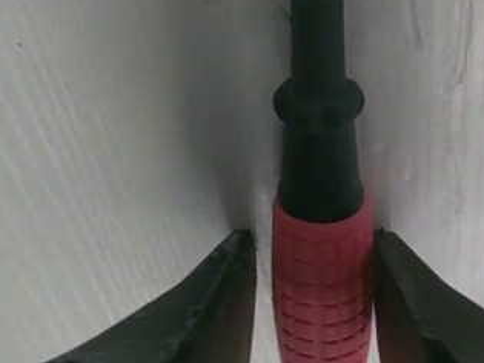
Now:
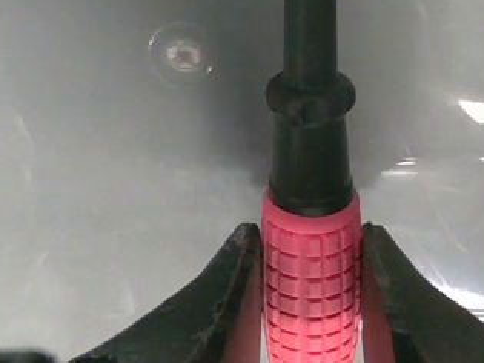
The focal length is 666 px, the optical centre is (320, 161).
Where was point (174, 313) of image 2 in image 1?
on the gripper
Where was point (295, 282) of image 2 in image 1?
moved
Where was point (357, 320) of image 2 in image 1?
moved
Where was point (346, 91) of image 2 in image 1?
moved
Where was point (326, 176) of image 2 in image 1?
moved
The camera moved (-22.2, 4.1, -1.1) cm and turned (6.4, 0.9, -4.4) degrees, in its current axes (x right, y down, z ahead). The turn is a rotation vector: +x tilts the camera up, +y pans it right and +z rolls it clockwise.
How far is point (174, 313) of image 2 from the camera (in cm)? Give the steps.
In image 1: it moves with the camera, so can't triangulate
Depth by eye ≈ 9.4 cm
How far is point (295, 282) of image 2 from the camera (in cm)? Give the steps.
In image 1: it moved, so can't triangulate
Depth by eye ≈ 13.5 cm
